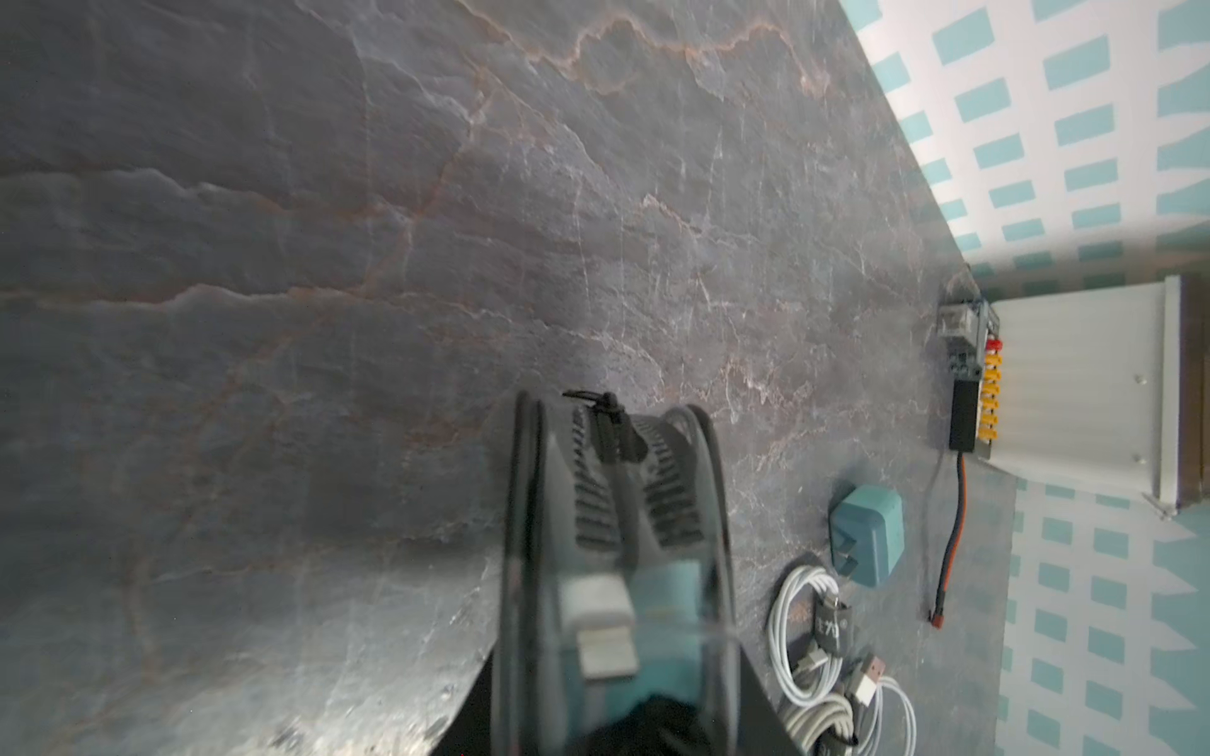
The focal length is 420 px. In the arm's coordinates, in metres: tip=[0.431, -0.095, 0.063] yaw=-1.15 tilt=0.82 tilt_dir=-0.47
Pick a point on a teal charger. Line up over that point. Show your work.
Teal charger: at (667, 627)
Going straight down, the gripper lands at: (512, 540)
Gap right in the picture ≈ -0.022 m (measured in the arm's xy plane; from this camera angle, the point appears right of the landing spot)
Gap up in the picture ≈ 0.020 m (measured in the arm's xy plane; from this camera angle, the point appears below the landing spot)
Picture right, in the arm's axes = (cos(yaw), sin(yaw)) = (cos(-1.15), sin(-1.15)) = (0.408, -0.913)
Picture up, in the arm's axes = (-sin(yaw), cos(yaw)) = (0.913, 0.408)
Move = gap right · picture right + gap up · picture up = -0.022 · (0.408, -0.913) + 0.020 · (0.913, 0.408) = (0.009, 0.028) m
New position = tip + move = (0.431, -0.095) + (0.009, 0.028) = (0.440, -0.067) m
Length of the move = √(0.009² + 0.028²) = 0.029 m
Lined up before the move (within 0.02 m)? 0.029 ≥ 0.02, so no
